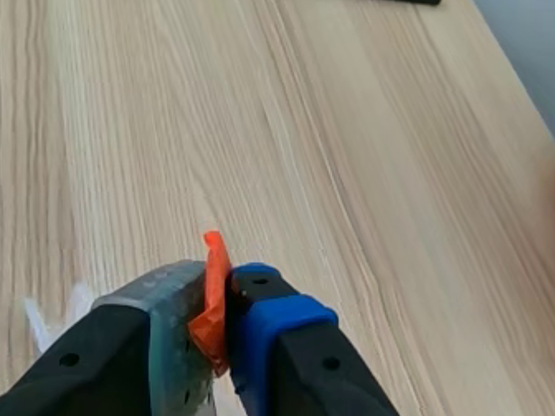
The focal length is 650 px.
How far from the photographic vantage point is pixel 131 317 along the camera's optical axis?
10.0 centimetres

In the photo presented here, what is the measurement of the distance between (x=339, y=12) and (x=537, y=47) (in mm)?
267

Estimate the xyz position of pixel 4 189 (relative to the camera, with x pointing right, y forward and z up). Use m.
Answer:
(-0.156, 0.372, 0.010)

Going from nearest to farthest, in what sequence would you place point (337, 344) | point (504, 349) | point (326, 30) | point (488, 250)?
1. point (337, 344)
2. point (504, 349)
3. point (488, 250)
4. point (326, 30)

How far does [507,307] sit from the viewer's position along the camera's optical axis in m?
0.42

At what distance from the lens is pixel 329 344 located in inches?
3.73

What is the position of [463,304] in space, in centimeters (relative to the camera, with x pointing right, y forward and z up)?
(11.9, 41.1, -6.2)

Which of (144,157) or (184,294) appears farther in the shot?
(144,157)

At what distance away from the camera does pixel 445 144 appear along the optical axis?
0.50 meters

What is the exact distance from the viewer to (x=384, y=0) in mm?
594

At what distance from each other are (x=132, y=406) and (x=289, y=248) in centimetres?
30.5

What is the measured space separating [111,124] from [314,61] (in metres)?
0.17

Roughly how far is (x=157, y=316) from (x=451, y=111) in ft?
1.51

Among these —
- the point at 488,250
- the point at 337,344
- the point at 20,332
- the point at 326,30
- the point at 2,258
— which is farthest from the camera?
the point at 326,30

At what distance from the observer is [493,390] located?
1.241ft

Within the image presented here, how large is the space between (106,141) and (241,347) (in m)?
0.32

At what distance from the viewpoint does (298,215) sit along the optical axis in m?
0.42

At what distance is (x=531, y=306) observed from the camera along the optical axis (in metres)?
0.43

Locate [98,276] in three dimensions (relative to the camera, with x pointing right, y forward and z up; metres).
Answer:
(-0.098, 0.355, -0.038)

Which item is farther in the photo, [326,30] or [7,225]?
[326,30]

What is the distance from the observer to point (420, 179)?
47.0 cm

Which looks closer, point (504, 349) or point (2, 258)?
point (2, 258)

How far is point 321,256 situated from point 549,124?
0.47 metres
